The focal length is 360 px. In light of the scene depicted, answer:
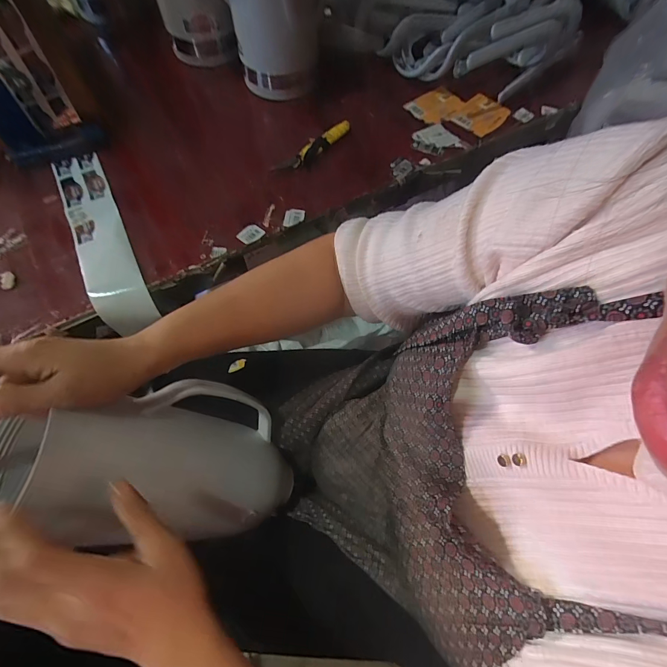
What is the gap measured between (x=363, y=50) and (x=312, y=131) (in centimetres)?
23.4

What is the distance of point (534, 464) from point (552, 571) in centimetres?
5.9

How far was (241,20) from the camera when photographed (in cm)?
63.0

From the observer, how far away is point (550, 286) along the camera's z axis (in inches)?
8.36

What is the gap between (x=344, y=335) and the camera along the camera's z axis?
637mm

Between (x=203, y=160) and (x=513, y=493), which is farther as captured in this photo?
(x=203, y=160)

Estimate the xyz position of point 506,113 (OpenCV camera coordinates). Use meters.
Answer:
(0.306, -0.389, 0.629)

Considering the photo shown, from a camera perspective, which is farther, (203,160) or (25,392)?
(203,160)

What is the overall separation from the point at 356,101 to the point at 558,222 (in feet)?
1.812

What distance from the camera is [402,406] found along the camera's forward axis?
1.048 feet

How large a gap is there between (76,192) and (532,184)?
0.604m

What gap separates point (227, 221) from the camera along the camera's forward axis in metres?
0.512

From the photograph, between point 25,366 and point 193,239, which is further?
point 193,239

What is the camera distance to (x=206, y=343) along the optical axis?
13.19 inches

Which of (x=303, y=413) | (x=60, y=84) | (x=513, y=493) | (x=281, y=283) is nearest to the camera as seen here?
(x=513, y=493)

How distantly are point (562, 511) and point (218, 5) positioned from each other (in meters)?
0.783

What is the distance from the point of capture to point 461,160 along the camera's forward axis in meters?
0.596

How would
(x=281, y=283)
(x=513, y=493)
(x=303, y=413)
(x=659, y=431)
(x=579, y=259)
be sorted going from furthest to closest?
(x=303, y=413) > (x=281, y=283) > (x=513, y=493) > (x=579, y=259) > (x=659, y=431)

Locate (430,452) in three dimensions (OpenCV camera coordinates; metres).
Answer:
(0.079, 0.096, 0.288)

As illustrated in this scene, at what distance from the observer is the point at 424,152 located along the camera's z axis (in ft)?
1.926

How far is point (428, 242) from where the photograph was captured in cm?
28.6

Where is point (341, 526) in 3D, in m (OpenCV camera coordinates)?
(0.010, 0.227, 0.419)

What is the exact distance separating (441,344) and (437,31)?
697 millimetres
